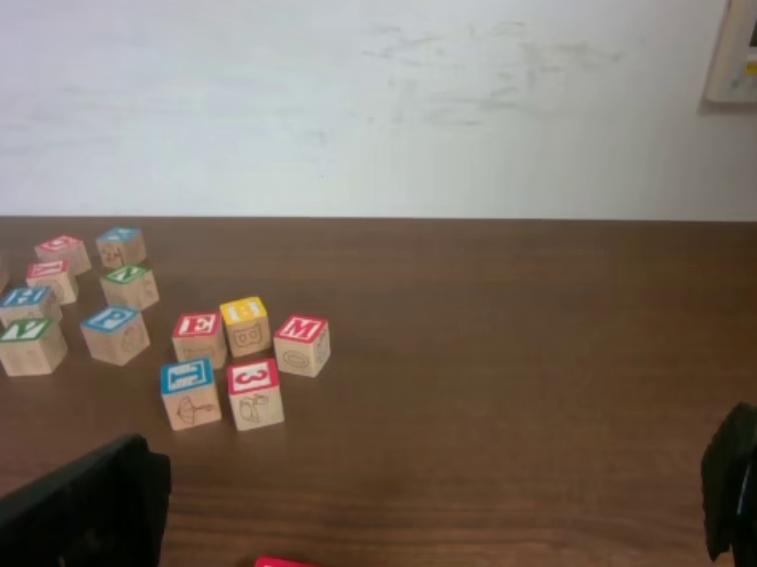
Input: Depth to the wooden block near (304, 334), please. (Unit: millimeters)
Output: 369
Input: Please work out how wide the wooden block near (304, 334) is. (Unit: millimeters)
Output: 37
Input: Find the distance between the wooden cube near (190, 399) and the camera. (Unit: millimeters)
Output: 323
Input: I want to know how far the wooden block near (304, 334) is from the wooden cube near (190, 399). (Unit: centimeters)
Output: 8.5
